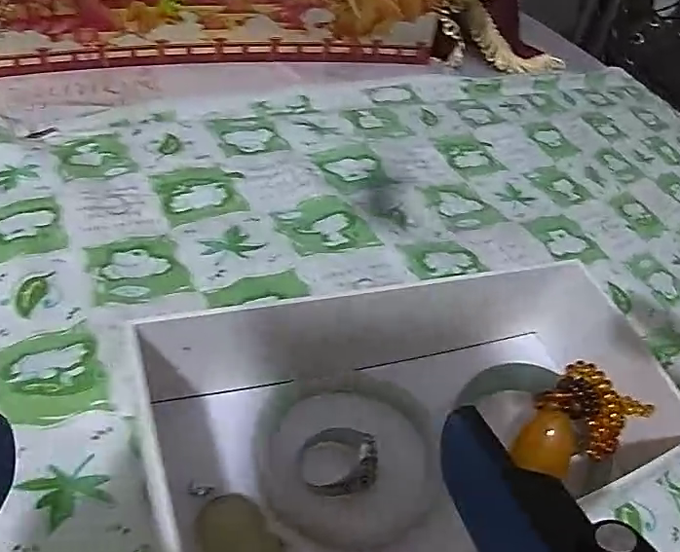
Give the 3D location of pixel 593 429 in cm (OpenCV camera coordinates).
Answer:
(9.3, 5.5, 19.8)

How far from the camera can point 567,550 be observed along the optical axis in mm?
74

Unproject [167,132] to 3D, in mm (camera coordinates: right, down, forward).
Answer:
(-100, -85, 335)

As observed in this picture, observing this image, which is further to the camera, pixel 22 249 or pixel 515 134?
pixel 515 134

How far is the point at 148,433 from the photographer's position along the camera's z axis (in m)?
0.14

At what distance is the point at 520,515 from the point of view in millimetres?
83

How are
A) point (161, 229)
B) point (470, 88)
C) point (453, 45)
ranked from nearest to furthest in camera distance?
1. point (161, 229)
2. point (470, 88)
3. point (453, 45)

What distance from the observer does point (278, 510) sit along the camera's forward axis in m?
0.18

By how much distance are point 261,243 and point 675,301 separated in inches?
9.43

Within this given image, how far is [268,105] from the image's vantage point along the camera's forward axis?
395mm

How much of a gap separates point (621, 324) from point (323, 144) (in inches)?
8.03

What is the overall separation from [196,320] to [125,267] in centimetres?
8.6

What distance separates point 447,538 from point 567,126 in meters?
0.38

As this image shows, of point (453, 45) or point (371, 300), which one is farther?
point (453, 45)

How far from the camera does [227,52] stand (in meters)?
0.45

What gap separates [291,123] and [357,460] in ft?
0.76

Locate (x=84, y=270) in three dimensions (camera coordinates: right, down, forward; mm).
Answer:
(-110, -2, 242)

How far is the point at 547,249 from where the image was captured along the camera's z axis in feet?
1.05

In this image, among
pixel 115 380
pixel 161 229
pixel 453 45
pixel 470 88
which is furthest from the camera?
pixel 453 45

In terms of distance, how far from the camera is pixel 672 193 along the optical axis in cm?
42.6

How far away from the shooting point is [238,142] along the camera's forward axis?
13.44 inches

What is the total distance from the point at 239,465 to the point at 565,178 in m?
0.31

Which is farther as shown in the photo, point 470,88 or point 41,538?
point 470,88
